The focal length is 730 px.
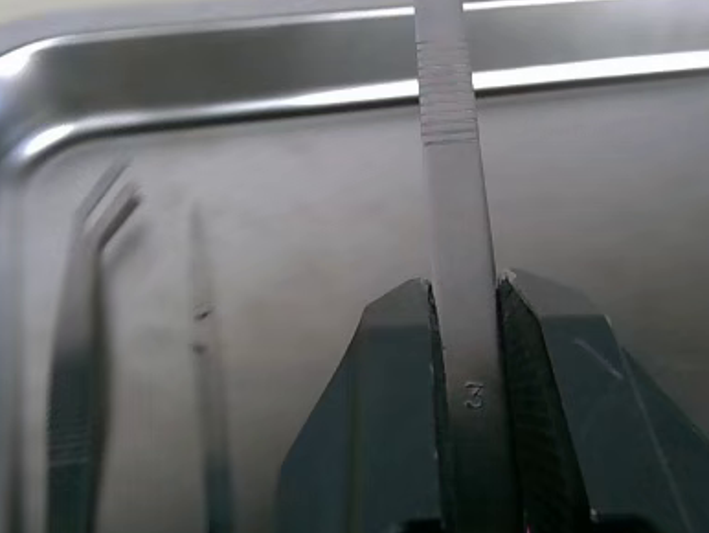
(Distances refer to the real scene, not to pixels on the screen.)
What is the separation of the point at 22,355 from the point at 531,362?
0.129 metres

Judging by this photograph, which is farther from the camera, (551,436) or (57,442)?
(57,442)

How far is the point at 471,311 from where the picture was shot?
0.091 m

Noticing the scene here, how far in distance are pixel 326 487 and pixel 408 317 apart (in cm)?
2.6

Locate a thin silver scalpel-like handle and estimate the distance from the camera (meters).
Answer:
(445,78), 0.113 meters

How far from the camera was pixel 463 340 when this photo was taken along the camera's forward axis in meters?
0.089

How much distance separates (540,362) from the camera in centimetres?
7.5

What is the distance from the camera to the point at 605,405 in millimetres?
66

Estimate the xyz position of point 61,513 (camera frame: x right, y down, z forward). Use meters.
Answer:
(-0.060, 0.050, 0.154)

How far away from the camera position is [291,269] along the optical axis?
19.5 cm

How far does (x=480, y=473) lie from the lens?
0.080m

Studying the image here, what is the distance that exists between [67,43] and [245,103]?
0.052 metres

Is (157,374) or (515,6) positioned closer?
(157,374)

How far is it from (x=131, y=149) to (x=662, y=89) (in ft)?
0.596

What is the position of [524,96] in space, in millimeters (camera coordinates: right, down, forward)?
(58, -58, 243)

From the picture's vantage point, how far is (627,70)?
0.248 metres

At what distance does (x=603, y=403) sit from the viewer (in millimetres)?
66

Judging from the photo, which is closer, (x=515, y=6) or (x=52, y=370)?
(x=52, y=370)
